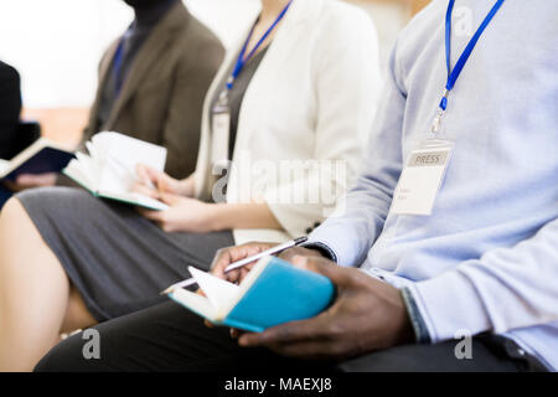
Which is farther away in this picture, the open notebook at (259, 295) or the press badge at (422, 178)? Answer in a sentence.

I think the press badge.

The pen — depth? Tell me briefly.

Looks like 0.88 metres.

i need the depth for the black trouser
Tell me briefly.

0.93 metres or so.

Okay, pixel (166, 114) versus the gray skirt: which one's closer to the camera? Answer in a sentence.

The gray skirt is in front.

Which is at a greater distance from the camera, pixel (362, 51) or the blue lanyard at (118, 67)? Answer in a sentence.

That would be the blue lanyard at (118, 67).

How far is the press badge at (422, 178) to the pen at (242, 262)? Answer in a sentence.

That's roughly 0.21 metres.

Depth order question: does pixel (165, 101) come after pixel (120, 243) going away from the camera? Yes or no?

Yes.

